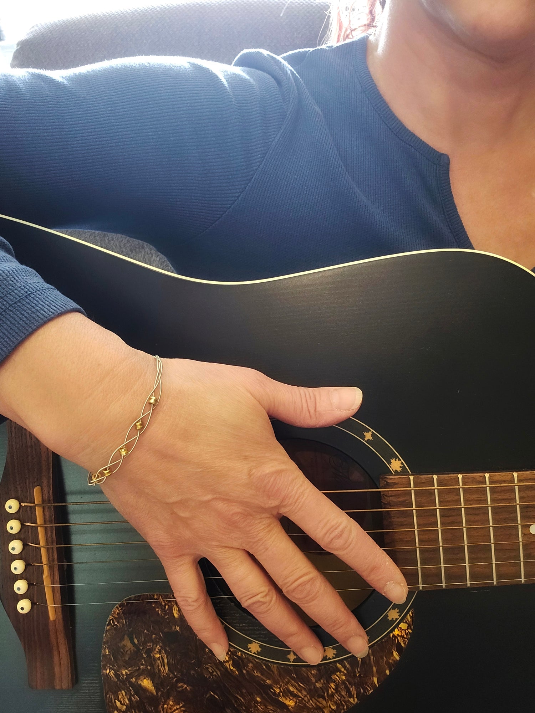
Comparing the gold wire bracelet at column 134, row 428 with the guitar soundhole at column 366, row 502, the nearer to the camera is the gold wire bracelet.
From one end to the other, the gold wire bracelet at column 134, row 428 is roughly 60 mm.
